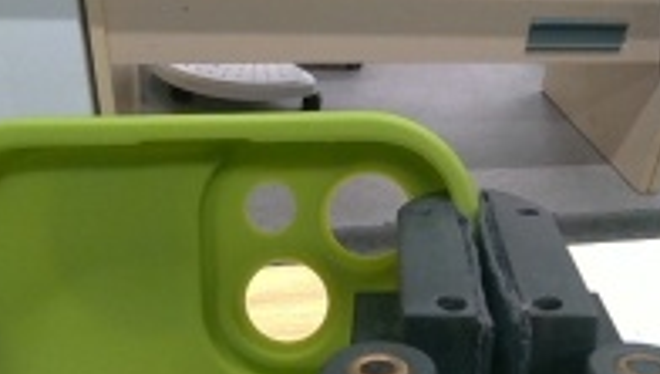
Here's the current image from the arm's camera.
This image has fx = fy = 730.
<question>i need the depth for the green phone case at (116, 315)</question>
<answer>From where the picture was taken, the green phone case at (116, 315) is about 5 inches away.</answer>
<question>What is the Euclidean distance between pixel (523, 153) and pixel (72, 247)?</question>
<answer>The straight-line distance between pixel (523, 153) and pixel (72, 247) is 70 inches.</answer>
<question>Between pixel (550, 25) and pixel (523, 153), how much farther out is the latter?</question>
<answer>The difference in camera distance, pixel (523, 153) minus pixel (550, 25), is 15 inches.</answer>
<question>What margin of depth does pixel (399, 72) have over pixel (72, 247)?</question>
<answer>Subtracting the depth of pixel (72, 247) from that of pixel (399, 72) gives 81 inches.</answer>
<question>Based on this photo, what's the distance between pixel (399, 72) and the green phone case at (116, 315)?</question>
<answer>Going straight from pixel (399, 72) to the green phone case at (116, 315) covers 83 inches.</answer>
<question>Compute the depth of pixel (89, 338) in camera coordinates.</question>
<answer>Measured from the camera, pixel (89, 338) is 5 inches away.</answer>
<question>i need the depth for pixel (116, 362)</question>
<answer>The distance from the camera to pixel (116, 362) comes out to 5 inches.</answer>
